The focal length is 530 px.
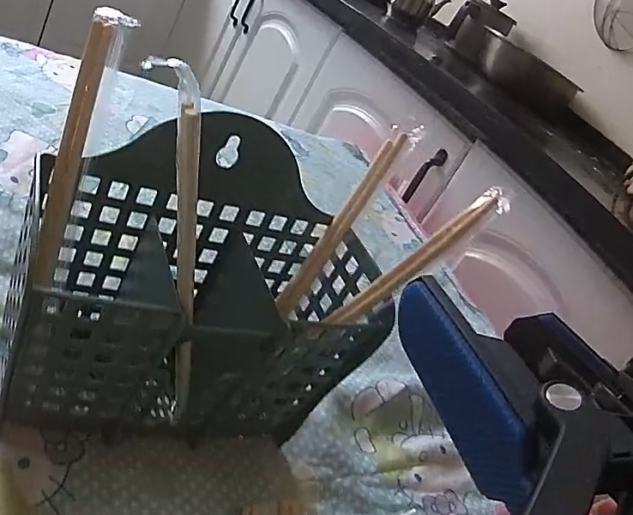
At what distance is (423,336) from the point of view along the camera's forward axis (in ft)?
0.378

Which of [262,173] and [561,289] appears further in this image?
[561,289]

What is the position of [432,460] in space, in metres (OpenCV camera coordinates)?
(0.092, 0.151, 0.368)

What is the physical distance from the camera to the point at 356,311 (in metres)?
0.268

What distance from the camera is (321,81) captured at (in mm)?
954

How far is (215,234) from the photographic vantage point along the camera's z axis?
0.900ft

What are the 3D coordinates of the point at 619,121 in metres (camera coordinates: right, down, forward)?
(0.681, -0.243, 0.998)

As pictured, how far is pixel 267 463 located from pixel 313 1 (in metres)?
0.913

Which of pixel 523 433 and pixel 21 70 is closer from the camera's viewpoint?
pixel 523 433

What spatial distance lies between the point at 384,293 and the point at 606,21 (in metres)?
1.087

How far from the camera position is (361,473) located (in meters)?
0.328

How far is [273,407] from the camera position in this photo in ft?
0.945

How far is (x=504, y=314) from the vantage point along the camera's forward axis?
62.4 centimetres

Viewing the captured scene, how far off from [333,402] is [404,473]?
0.244 ft

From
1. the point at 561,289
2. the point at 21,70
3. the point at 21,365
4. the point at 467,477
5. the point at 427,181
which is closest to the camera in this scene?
the point at 21,365

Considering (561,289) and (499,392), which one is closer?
(499,392)

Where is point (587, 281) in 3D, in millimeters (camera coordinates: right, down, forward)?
(308, 42, 543)

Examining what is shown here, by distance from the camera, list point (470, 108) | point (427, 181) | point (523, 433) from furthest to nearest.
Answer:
1. point (427, 181)
2. point (470, 108)
3. point (523, 433)

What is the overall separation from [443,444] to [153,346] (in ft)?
0.853

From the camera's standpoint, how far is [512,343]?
0.652ft

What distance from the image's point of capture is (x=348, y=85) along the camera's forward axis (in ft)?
2.917

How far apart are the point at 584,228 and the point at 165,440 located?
0.473 m

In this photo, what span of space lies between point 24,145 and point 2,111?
2.18 inches
